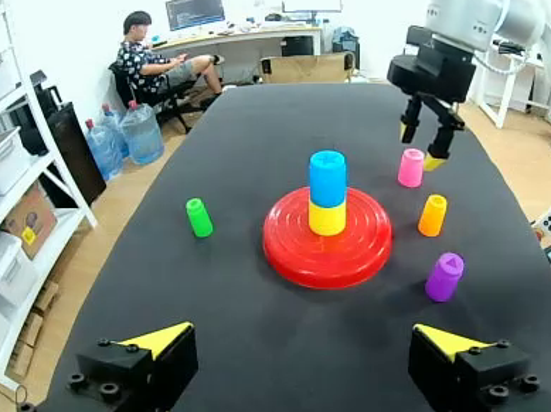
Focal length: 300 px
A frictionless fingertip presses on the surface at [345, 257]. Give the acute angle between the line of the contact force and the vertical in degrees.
4
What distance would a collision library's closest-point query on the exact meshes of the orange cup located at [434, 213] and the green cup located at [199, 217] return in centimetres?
29.3
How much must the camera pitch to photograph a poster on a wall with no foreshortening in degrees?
41
